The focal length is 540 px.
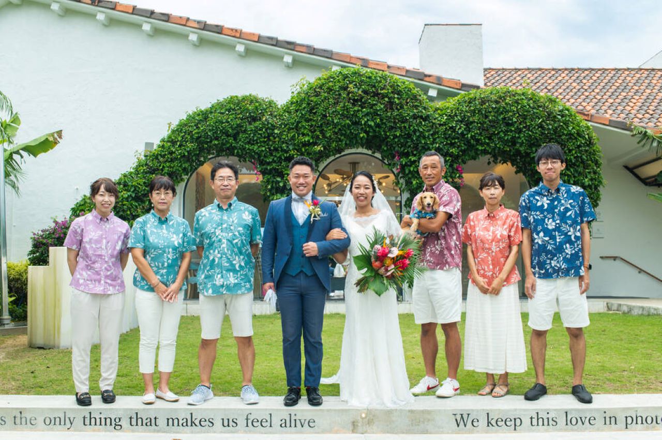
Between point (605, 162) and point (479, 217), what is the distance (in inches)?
423

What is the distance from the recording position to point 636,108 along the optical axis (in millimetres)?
14406

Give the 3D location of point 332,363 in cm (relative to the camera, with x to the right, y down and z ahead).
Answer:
(2, 178, 676)

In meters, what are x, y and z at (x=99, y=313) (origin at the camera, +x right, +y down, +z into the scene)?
(-2.12, 0.85, 4.97)

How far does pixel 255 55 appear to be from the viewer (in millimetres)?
13156

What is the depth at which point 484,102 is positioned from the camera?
11742 millimetres

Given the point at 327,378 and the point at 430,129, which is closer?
the point at 327,378

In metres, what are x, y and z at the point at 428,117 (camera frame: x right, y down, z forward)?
(2.11, -2.23, 11.80)

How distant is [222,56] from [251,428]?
34.4 feet

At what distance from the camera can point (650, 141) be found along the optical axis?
12500 millimetres

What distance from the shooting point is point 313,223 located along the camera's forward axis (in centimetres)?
489

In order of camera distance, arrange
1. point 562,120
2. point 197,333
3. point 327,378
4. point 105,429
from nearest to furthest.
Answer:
1. point 105,429
2. point 327,378
3. point 197,333
4. point 562,120

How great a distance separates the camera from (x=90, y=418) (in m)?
4.70

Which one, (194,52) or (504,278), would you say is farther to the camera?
(194,52)

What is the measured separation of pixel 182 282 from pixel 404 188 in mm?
7696

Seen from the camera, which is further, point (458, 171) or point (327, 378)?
point (458, 171)

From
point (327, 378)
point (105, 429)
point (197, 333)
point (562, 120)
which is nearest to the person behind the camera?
point (105, 429)

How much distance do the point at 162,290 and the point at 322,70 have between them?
29.9ft

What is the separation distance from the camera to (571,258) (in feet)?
16.3

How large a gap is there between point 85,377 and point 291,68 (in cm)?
977

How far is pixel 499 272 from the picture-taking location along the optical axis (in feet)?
16.9

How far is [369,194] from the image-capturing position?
16.4 feet

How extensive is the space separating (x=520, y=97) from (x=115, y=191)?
924 cm
